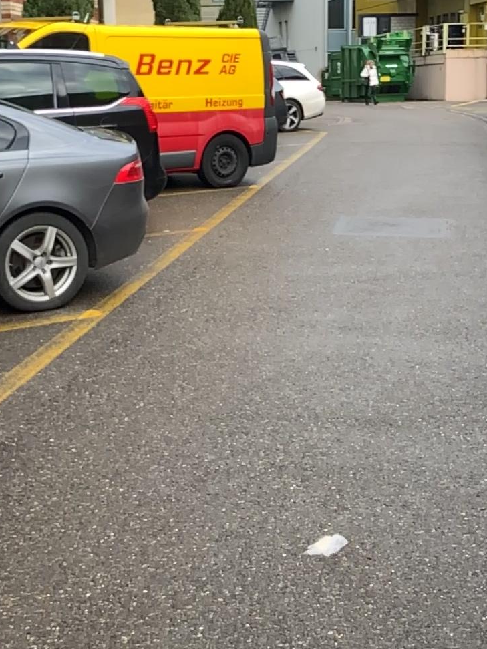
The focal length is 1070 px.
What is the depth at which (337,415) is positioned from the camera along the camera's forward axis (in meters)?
4.66

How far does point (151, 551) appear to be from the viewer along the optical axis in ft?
11.3

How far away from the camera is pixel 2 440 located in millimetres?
4387

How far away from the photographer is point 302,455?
4246 mm

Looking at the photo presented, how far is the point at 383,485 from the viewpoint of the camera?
13.0 feet

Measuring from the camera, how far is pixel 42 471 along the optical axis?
161 inches

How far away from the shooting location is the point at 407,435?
175 inches
